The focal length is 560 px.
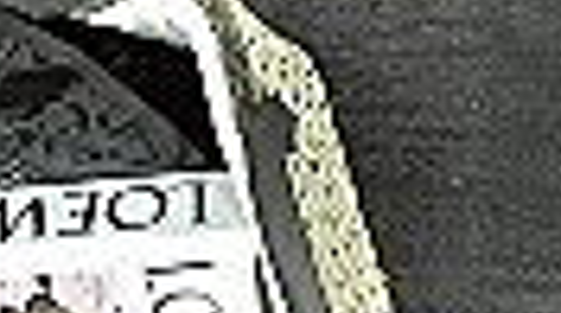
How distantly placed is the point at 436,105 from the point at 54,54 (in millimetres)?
260

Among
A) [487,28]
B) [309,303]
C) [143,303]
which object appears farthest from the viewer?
[487,28]

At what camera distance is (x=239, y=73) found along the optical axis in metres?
0.254

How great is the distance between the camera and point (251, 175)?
0.691ft

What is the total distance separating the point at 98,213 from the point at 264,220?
0.298 ft

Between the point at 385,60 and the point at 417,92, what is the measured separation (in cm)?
3.2

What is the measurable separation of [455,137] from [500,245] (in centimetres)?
7.7

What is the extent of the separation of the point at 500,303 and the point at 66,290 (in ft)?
0.885

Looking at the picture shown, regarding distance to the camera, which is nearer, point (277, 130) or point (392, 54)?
point (277, 130)

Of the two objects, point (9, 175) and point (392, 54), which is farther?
point (392, 54)

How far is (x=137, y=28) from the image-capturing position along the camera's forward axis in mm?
268

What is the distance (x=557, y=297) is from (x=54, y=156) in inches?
12.24

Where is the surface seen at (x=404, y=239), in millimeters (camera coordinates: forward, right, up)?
(385, 86, -58)

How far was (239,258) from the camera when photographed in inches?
9.60

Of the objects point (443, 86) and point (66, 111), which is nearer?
point (66, 111)

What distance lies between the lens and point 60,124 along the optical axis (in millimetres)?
242

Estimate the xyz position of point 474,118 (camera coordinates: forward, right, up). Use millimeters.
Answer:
(376, 129, 25)

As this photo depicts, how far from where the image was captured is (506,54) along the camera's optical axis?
0.373m

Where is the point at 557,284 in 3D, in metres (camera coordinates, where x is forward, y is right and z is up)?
(0.354, 0.176, -0.081)

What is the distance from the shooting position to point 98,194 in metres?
0.260

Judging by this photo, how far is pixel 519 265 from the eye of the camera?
1.185 feet

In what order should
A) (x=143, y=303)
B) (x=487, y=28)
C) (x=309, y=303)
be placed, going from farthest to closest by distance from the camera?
(x=487, y=28)
(x=143, y=303)
(x=309, y=303)

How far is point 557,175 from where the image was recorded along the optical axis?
1.175 feet
